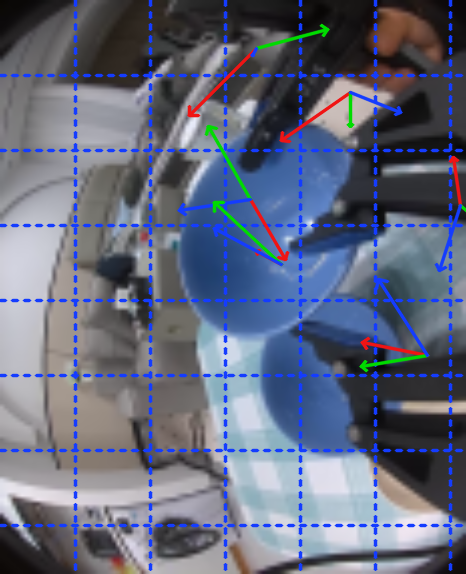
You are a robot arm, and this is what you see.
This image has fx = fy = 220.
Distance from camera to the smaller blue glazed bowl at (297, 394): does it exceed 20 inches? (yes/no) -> no
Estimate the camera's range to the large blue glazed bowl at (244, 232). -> 8.5 inches
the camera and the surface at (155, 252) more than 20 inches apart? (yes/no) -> yes
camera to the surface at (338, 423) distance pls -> 7.8 inches
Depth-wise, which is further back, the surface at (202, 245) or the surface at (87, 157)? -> the surface at (87, 157)
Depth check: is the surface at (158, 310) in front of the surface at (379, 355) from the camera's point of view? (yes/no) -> no
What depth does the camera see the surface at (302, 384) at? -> 9.9 inches
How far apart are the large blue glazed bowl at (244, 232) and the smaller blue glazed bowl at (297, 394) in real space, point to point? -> 8.0 inches
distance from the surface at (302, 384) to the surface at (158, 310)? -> 24.6 inches
